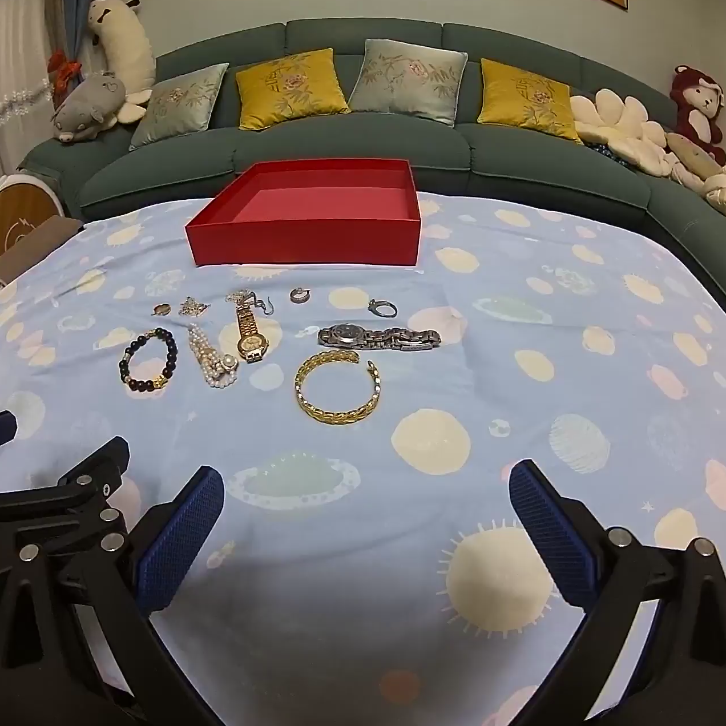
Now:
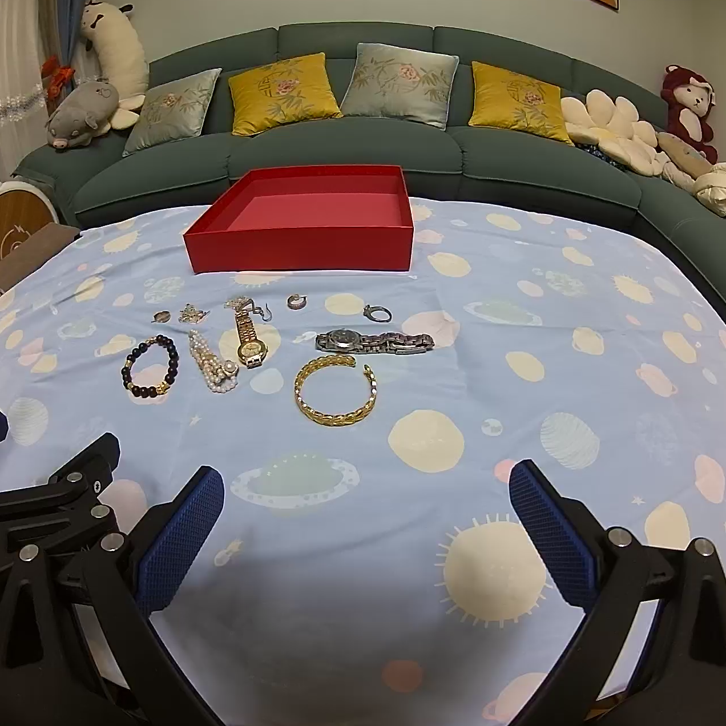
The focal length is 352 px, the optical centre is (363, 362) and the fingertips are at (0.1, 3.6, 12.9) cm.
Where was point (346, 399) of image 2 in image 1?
[348, 396]
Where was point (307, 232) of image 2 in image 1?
[311, 223]
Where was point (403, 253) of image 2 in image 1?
[410, 247]
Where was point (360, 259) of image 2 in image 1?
[366, 253]
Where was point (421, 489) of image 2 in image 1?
[425, 492]
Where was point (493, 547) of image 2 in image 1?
[498, 554]
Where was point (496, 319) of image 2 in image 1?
[505, 317]
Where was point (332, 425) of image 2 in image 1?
[333, 423]
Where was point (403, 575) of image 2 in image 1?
[403, 582]
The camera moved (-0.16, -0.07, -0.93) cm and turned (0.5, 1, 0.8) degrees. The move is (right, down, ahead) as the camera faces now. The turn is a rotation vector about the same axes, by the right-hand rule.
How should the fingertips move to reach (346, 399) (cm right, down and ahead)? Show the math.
Match in image 1: (348, 396)
Lens distortion: small
Corrected for the turn = (348, 396) rotated by (-0.5, -1, -0.8) degrees = (342, 399)
Disparity in x = 342 - 346 = -4 px, too small to triangulate
Depth by eye ≈ 23.7 cm
Right of the camera = (x - centre x) × depth / focal length = (346 - 363) × 23.7 / 352 = -1.1 cm
Down from the camera = (y - centre y) × depth / focal length = (399 - 362) × 23.7 / 352 = 2.5 cm
Offset = (right, down, depth) - fingertips = (-1.1, 2.5, 23.7) - (0.1, 3.6, 12.9) = (-1.2, -1.1, 10.8) cm
Is that point where the fingertips would close? no
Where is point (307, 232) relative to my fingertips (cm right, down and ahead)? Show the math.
Match in image 1: (311, 223)
Lens distortion: small
Corrected for the turn = (311, 223) rotated by (-0.5, -1, -0.8) degrees = (303, 227)
Disparity in y = 227 - 232 = -5 px, too small to triangulate
Depth by eye ≈ 31.6 cm
Right of the camera ≈ -5.3 cm
Down from the camera ≈ -12.4 cm
Offset = (right, down, depth) - fingertips = (-5.3, -12.4, 31.6) - (0.1, 3.6, 12.9) = (-5.4, -16.0, 18.7) cm
Is that point where the fingertips would close? no
